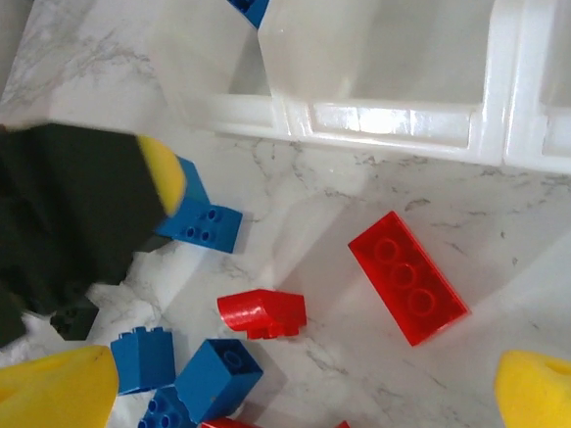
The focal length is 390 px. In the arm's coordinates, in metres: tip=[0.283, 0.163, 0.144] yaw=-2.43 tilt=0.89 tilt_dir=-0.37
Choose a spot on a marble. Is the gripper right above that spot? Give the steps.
Marble: pixel (522, 241)
Spot straight below the gripper: (433, 359)
Error right in the picture ≈ 0.049 m
Error up in the picture ≈ 0.057 m
Picture right, in the arm's axes = (cos(yaw), sin(yaw)) = (cos(-2.43), sin(-2.43)) = (-0.757, -0.653)
Picture up, in the arm's axes = (-sin(yaw), cos(yaw)) = (0.653, -0.757)
Move = error right × picture right + error up × picture up = 0.049 × (-0.757, -0.653) + 0.057 × (0.653, -0.757) = (0.000, -0.075) m
New position = tip + move = (0.283, 0.163) + (0.000, -0.075) = (0.283, 0.088) m
Length of the move = √(0.000² + (-0.075)²) = 0.075 m
Lined up (within 0.02 m)? 0.075 ≥ 0.02, so no
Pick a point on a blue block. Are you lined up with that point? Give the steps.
Blue block: pixel (221, 373)
Spot straight below the gripper: (433, 359)
Error right in the picture ≈ -0.116 m
Error up in the picture ≈ -0.009 m
Picture right, in the arm's axes = (cos(yaw), sin(yaw)) = (cos(-2.43), sin(-2.43)) = (-0.757, -0.653)
Picture up, in the arm's axes = (-sin(yaw), cos(yaw)) = (0.653, -0.757)
Move = error right × picture right + error up × picture up = -0.116 × (-0.757, -0.653) + (-0.009) × (0.653, -0.757) = (0.082, 0.083) m
New position = tip + move = (0.283, 0.163) + (0.082, 0.083) = (0.365, 0.246) m
Length of the move = √(0.082² + 0.083²) = 0.117 m
Lined up (within 0.02 m)? 0.117 ≥ 0.02, so no
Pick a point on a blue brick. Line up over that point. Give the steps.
Blue brick: pixel (167, 427)
Spot straight below the gripper: (433, 359)
Error right in the picture ≈ -0.164 m
Error up in the picture ≈ -0.043 m
Picture right, in the arm's axes = (cos(yaw), sin(yaw)) = (cos(-2.43), sin(-2.43)) = (-0.757, -0.653)
Picture up, in the arm's axes = (-sin(yaw), cos(yaw)) = (0.653, -0.757)
Move = error right × picture right + error up × picture up = -0.164 × (-0.757, -0.653) + (-0.043) × (0.653, -0.757) = (0.096, 0.140) m
New position = tip + move = (0.283, 0.163) + (0.096, 0.140) = (0.379, 0.303) m
Length of the move = √(0.096² + 0.140²) = 0.170 m
Lined up to begin with (within 0.02 m)? 0.170 ≥ 0.02, so no
